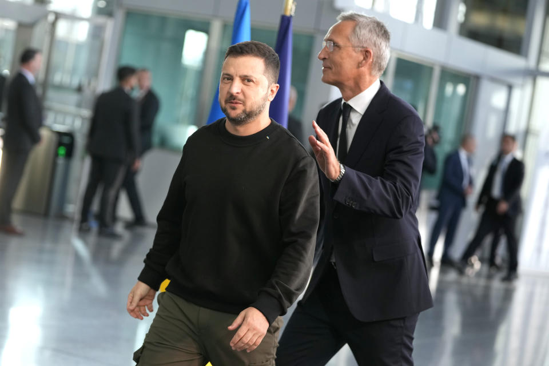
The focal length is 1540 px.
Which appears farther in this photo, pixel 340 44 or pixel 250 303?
pixel 340 44

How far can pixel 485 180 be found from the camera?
1994cm

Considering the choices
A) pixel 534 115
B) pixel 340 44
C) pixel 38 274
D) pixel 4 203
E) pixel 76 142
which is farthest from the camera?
pixel 534 115

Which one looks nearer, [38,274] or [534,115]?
[38,274]

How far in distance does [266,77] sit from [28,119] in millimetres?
11221

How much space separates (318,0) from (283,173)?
1490 cm

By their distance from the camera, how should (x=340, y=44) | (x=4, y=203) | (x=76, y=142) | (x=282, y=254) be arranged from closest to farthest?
(x=282, y=254) → (x=340, y=44) → (x=4, y=203) → (x=76, y=142)

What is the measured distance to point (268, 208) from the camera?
433 cm

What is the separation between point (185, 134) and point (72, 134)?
223 centimetres

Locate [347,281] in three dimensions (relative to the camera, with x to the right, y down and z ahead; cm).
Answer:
(25, 34, 523)

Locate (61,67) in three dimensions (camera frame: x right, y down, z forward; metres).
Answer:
(-2.66, -1.44, 19.21)

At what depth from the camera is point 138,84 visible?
18.4 metres

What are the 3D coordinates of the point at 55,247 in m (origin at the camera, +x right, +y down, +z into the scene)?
(-2.07, 0.61, 14.57)

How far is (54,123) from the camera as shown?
19.0 meters

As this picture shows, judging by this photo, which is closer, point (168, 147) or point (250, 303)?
point (250, 303)

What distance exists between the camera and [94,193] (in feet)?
55.2

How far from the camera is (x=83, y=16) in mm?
19086

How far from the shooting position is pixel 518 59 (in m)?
25.5

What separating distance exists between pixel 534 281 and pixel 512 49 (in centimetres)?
569

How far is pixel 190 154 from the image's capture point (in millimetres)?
4515

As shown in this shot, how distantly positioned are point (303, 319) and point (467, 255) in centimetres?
1444

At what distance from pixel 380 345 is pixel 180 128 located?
15.5m

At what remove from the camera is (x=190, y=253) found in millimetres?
4427
